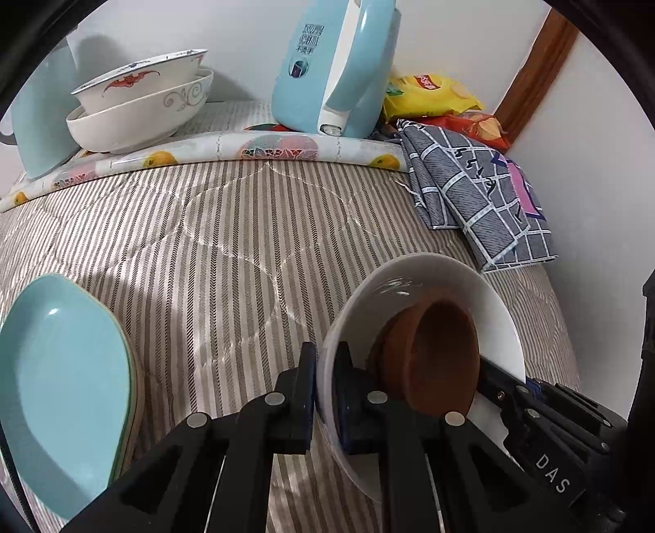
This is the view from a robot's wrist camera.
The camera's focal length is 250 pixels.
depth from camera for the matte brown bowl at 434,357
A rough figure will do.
Approximately 5 in.
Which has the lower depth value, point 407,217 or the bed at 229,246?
The bed at 229,246.
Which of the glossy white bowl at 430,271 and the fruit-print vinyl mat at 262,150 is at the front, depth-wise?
The glossy white bowl.
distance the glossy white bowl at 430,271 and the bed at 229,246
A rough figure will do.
Approximately 6 in.
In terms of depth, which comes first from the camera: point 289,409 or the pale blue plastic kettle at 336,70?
Point 289,409.
